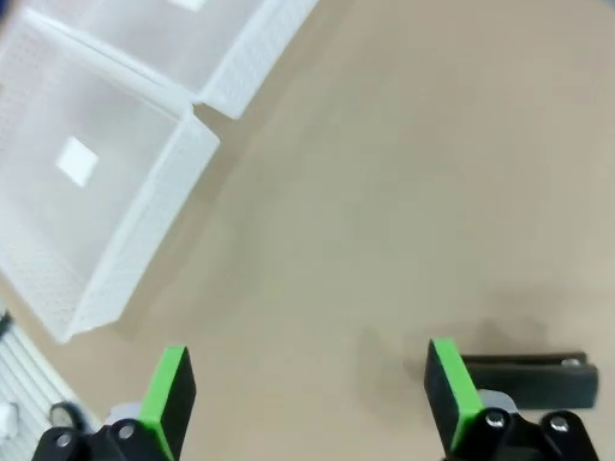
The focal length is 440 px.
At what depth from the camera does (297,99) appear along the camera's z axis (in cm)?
34.7

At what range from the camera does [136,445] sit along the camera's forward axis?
3.36 inches

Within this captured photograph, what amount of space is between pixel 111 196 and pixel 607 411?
470 millimetres

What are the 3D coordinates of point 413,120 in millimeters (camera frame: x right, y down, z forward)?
(82, -84, 322)

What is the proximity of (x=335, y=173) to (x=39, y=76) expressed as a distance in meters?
0.370

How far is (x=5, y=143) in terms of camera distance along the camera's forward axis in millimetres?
424

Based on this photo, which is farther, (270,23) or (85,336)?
(85,336)

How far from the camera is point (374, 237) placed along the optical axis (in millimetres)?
322

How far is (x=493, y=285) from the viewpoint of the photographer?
297 mm

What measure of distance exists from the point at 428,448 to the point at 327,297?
0.143 meters

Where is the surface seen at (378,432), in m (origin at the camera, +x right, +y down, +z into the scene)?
(0.055, 0.155, 0.307)

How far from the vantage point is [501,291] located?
29.5cm

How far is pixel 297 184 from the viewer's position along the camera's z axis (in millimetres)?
341

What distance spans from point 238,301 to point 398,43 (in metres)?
0.248

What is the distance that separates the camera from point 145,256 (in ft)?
1.171

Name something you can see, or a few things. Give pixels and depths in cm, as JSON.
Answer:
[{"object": "stapler", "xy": [532, 379], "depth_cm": 24.3}]

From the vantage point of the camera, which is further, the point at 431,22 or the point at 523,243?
the point at 431,22

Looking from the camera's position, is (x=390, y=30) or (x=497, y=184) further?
(x=390, y=30)
